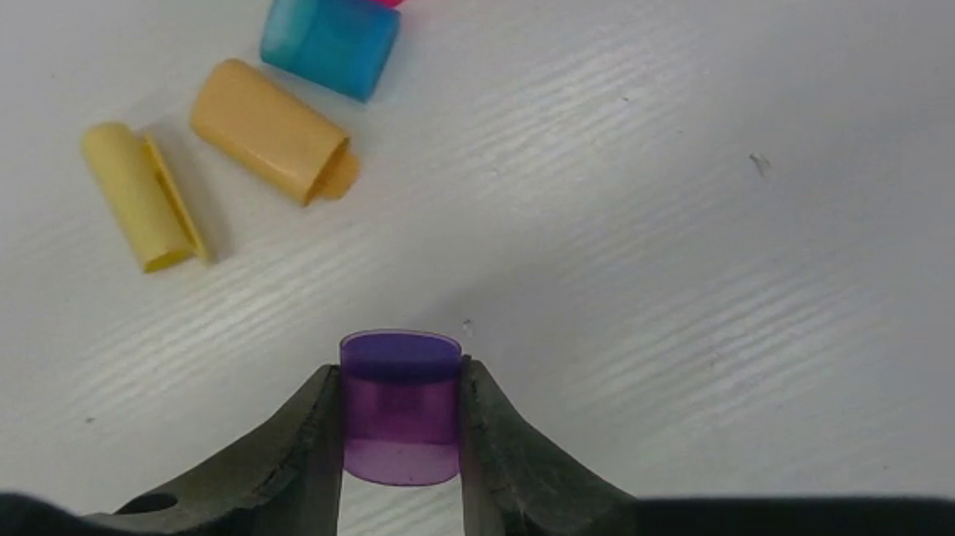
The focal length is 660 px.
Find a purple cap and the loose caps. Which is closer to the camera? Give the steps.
Purple cap: at (399, 365), depth: about 13.2 cm
Loose caps: at (268, 131), depth: about 17.1 cm
Depths: 13.2 < 17.1
Closer: purple cap
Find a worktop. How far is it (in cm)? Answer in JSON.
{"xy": [721, 224], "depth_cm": 18.0}
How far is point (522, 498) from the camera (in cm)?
7.5
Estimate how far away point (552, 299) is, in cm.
18.6
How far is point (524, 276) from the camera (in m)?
0.186
